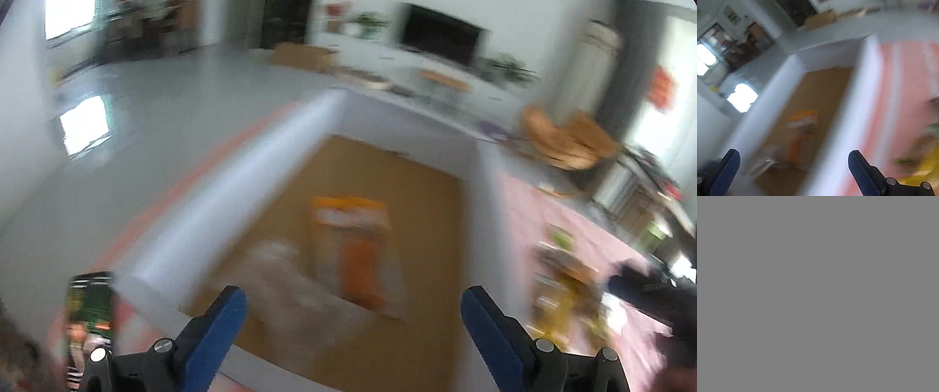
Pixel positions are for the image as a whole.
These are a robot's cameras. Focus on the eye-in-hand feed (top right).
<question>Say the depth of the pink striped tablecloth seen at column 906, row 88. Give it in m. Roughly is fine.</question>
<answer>around 0.28 m</answer>
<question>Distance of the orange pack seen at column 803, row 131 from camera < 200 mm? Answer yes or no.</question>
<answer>no</answer>
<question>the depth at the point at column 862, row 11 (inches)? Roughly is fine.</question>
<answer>around 78 in</answer>
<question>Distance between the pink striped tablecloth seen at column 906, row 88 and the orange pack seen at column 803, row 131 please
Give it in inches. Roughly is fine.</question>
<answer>around 10 in</answer>
